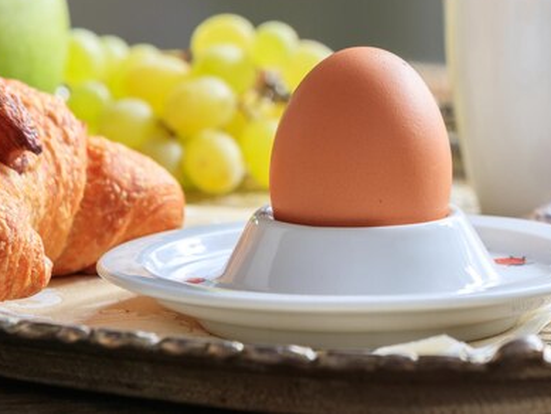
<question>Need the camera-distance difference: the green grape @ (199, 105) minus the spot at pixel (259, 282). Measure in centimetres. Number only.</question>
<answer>17.2</answer>
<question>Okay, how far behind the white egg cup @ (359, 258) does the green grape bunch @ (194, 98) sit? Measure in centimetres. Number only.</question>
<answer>17.5</answer>
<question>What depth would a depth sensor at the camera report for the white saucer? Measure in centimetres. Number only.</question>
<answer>50.7</answer>
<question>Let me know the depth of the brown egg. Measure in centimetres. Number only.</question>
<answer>53.5</answer>
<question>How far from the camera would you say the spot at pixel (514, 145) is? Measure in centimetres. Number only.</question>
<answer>67.0</answer>
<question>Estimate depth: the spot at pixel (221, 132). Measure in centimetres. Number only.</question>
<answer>70.7</answer>
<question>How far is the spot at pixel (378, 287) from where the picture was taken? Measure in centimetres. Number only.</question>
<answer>52.7</answer>
